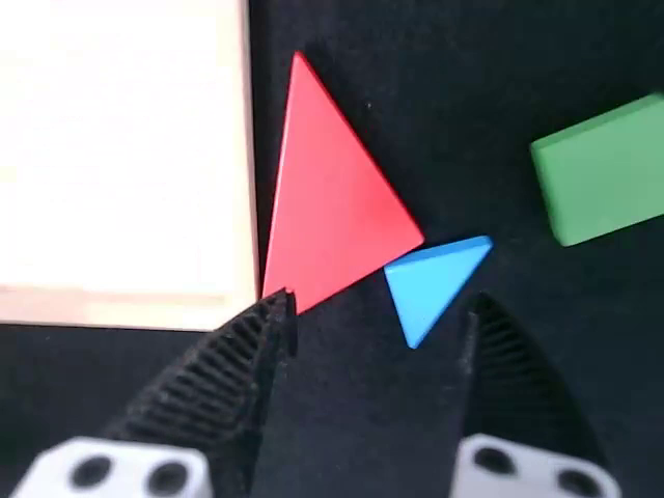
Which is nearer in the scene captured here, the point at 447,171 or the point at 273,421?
the point at 447,171

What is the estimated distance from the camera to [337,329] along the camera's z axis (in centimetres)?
17.7

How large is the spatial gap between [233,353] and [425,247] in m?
0.082

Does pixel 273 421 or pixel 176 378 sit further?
pixel 273 421

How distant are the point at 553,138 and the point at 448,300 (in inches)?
2.44

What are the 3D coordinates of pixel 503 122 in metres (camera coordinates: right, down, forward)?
(0.053, -0.035, 0.141)

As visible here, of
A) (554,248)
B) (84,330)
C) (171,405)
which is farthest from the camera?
(84,330)

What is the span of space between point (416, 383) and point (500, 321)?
8.6 cm

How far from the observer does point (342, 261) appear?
0.528ft

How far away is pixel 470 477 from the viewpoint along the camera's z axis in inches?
2.87

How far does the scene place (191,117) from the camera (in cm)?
14.3

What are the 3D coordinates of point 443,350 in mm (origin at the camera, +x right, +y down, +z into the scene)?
(45, 41, 180)

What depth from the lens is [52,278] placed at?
0.555ft

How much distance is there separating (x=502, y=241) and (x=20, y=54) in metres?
0.159

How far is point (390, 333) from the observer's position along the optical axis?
178mm

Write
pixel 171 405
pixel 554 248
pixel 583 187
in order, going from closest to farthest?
1. pixel 171 405
2. pixel 583 187
3. pixel 554 248

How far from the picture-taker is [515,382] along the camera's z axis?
9.4cm

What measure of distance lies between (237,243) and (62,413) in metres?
0.118

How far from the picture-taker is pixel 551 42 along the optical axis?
13.1 cm

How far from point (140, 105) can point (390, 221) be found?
0.085 metres

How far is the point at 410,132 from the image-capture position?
0.143 metres

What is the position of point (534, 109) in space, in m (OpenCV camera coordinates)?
(0.061, -0.039, 0.139)

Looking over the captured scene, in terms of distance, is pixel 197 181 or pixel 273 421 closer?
pixel 197 181
